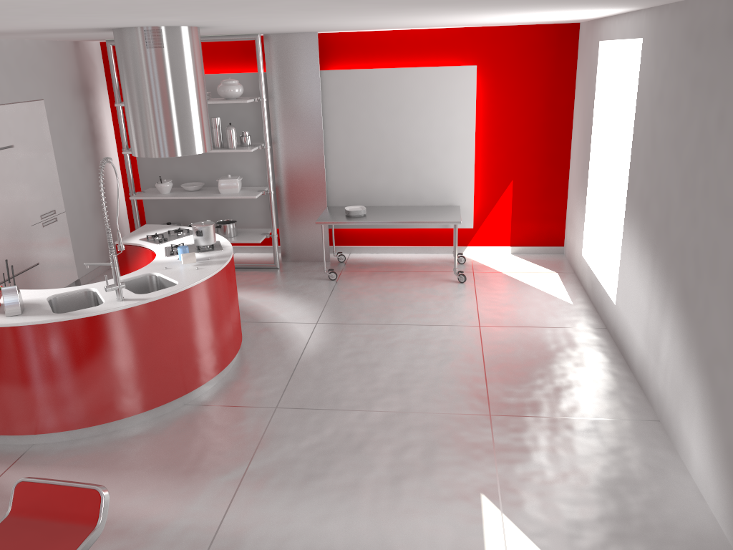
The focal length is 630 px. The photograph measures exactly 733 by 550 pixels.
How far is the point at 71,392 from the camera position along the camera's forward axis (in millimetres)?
4084

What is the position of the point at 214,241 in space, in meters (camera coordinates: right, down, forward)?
(-1.26, -0.27, 5.24)

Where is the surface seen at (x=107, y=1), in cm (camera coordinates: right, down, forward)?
(-107, -113, 262)

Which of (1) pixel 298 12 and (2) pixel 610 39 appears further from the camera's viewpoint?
(2) pixel 610 39

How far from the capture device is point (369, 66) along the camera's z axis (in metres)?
7.23

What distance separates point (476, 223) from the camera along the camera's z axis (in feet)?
25.2

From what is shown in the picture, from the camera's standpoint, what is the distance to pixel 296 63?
695 cm

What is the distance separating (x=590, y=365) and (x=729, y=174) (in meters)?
2.14

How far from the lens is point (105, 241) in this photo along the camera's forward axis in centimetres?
767

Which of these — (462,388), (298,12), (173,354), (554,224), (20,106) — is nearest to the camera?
(298,12)

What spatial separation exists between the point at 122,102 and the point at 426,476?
5.50 meters

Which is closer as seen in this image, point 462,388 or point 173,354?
point 173,354

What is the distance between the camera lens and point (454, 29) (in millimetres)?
6994

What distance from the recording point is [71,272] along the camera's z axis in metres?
6.96

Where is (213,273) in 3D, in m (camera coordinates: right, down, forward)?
(-1.12, -0.01, 4.67)

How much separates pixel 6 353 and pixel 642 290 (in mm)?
4298

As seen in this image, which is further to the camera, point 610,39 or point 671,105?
point 610,39

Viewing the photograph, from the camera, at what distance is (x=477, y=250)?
25.5ft

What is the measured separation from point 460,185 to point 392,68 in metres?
1.50

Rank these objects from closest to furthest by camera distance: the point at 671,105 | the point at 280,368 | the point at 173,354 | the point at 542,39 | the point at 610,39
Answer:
the point at 671,105 < the point at 173,354 < the point at 280,368 < the point at 610,39 < the point at 542,39

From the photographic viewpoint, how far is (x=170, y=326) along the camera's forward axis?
434cm

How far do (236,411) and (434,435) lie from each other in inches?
55.8

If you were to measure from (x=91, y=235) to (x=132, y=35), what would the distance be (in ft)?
10.9
